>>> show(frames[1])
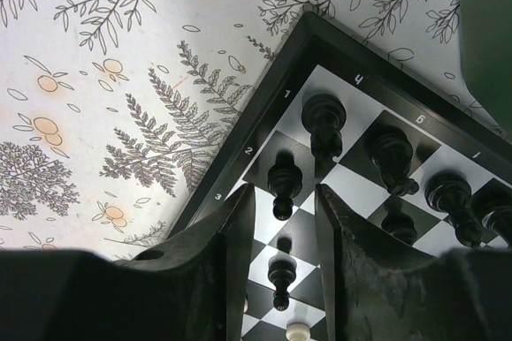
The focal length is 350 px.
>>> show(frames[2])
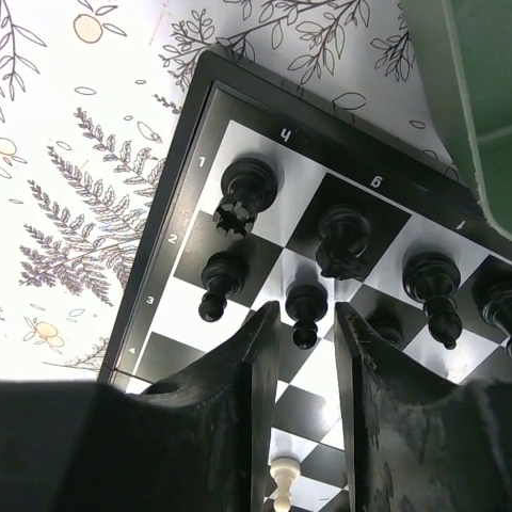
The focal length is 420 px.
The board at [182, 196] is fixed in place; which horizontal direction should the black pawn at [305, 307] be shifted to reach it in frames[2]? left
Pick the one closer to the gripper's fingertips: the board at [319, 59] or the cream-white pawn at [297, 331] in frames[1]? the board
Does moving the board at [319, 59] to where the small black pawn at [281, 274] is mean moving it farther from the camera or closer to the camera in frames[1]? farther
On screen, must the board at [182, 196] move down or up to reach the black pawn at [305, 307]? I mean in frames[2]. down
